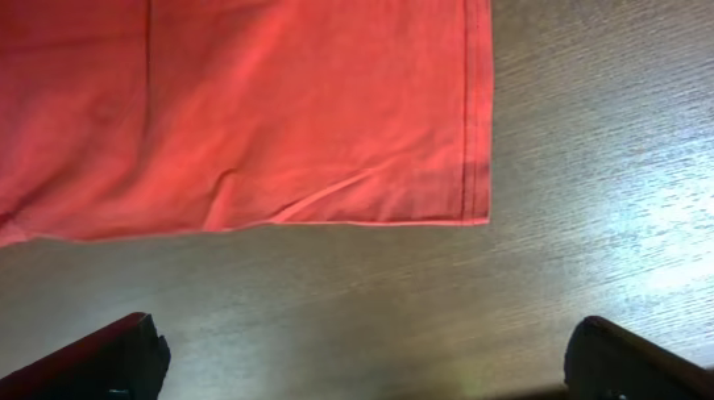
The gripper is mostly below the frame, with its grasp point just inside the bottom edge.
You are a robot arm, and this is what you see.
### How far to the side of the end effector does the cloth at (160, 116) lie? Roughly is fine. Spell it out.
left: thirteen centimetres

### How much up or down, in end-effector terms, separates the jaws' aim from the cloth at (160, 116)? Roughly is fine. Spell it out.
up: three centimetres

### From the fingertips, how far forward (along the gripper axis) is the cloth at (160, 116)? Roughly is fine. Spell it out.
twenty centimetres

